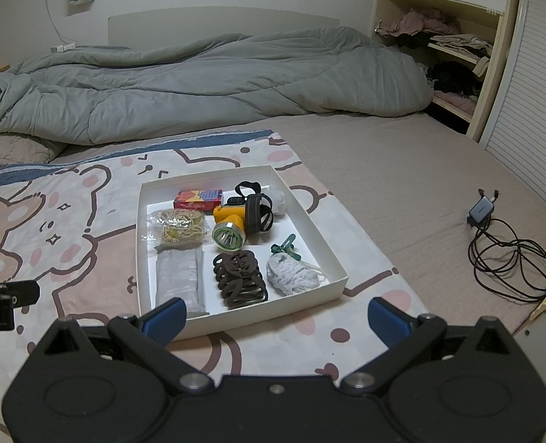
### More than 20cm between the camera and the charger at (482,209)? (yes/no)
yes

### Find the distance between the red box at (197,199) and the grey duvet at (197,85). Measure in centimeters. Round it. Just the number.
52

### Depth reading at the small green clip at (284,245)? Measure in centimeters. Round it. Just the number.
44

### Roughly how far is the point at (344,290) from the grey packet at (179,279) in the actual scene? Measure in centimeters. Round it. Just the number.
24

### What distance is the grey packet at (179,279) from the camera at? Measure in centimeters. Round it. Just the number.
37

